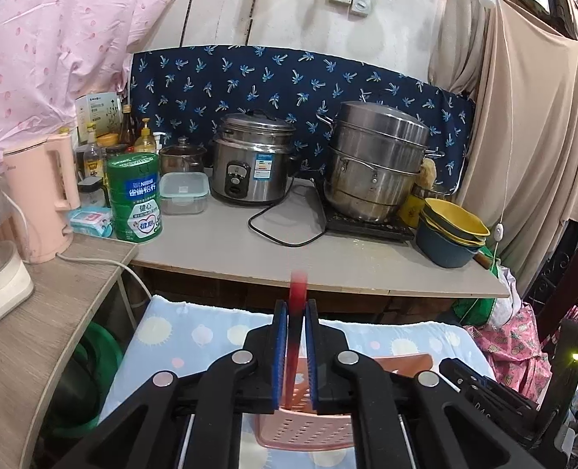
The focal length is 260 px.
Can you tell if the spot at pixel 227,406 is closer to the camera than the spot at pixel 492,266? Reply YES or NO.
YES
Which lies at the greater depth: the spot at pixel 272,234 or the spot at pixel 200,68?
spot at pixel 200,68
quick q: the spot at pixel 300,432 under 9 cm from the cam? Reply YES or NO.
NO
